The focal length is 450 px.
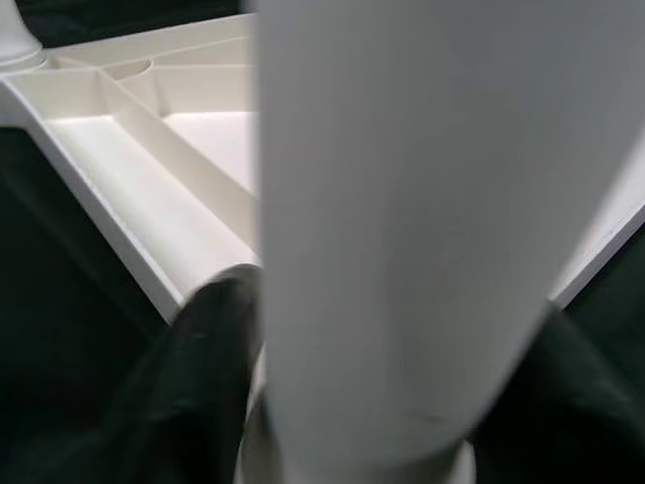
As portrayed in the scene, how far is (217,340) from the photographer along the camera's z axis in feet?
0.21

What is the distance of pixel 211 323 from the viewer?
68 mm

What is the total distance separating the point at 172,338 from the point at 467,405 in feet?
0.14

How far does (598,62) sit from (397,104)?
0.02 meters

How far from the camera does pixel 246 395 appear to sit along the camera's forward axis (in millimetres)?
66

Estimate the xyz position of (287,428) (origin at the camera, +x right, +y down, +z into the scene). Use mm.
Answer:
(-5, 28, 67)

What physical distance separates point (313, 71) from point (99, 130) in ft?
0.85

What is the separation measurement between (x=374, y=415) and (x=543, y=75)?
0.04m

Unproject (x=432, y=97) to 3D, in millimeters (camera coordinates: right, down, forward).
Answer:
(11, -15, 46)

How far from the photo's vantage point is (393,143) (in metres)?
0.05

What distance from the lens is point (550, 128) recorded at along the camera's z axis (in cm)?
4.9

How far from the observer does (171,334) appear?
0.07 meters

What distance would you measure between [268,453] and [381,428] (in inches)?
0.89

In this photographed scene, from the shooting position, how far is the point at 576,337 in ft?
0.21

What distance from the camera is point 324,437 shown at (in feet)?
0.20

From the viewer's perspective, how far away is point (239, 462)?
0.223 ft

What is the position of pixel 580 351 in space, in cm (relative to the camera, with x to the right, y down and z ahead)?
(3.5, 1.5, 6.1)

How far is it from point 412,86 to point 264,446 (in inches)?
2.29
